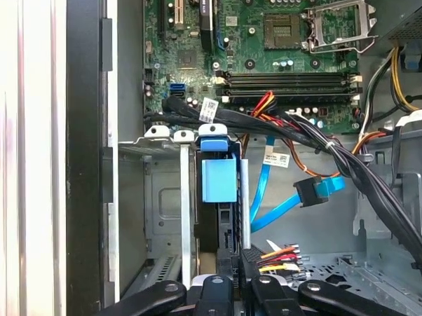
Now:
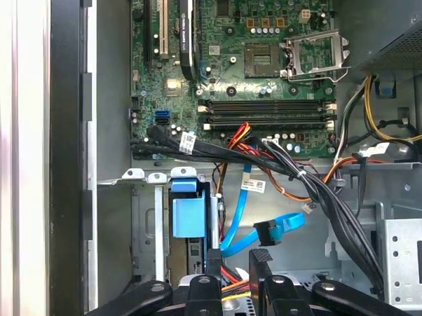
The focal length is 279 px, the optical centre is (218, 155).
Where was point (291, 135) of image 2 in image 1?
[314, 109]
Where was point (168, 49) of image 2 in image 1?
[183, 19]
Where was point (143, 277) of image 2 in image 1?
[156, 260]
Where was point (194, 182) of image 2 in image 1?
[225, 140]
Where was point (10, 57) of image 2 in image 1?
[15, 30]
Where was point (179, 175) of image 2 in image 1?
[208, 133]
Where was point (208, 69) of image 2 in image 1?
[226, 39]
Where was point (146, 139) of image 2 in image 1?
[160, 113]
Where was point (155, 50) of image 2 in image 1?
[170, 20]
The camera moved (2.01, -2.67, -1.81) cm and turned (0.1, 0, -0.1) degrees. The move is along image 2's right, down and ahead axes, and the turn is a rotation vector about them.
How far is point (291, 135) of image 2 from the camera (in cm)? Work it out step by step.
Same point in image 1: (314, 109)
Lens distortion: small
Corrected for the turn = (314, 109) rotated by (-0.1, 0, 0.1) degrees = (314, 110)
Parallax in y = 110 - 135 = -25 px
Pixels from centre = 110 - 155 = -45 px
Depth = (focal length * move down - pixels from centre * move ahead) / parallax = (279 * (-2.67) - (-45) * (-1.81)) / (-25) = (-744.93 - 81.45) / (-25) = -826.38 / (-25) = 33.1 cm
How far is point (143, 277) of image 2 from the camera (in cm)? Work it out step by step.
Same point in image 1: (156, 260)
Lens distortion: small
Corrected for the turn = (156, 260) rotated by (-0.1, 0, 0.1) degrees = (156, 260)
Parallax in y = 260 - 277 = -17 px
Pixels from centre = 260 - 155 = 105 px
Depth = (focal length * move down - pixels from centre * move ahead) / parallax = (279 * (-2.67) - 105 * (-1.81)) / (-17) = (-744.93 - (-190.05)) / (-17) = -554.88 / (-17) = 32.6 cm
